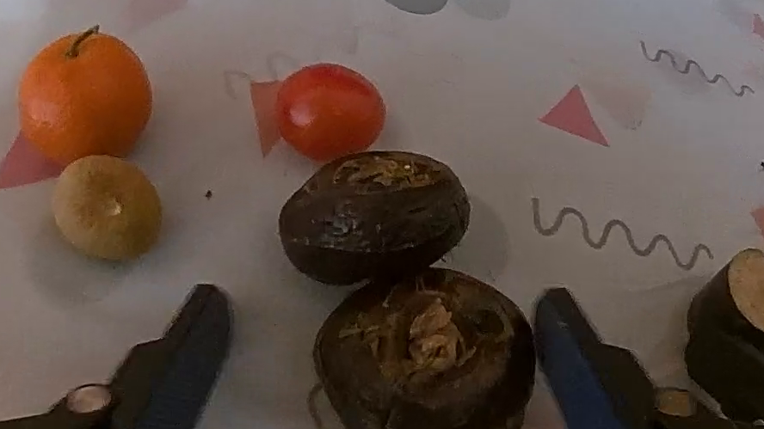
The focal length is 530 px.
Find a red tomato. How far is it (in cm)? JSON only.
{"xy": [329, 113], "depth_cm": 13.8}
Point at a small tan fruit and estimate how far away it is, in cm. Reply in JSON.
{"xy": [105, 206], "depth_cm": 10.8}
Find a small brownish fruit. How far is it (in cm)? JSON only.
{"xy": [425, 362], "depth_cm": 9.3}
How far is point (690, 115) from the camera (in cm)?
19.0
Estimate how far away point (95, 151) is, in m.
0.122
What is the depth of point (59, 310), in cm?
10.6
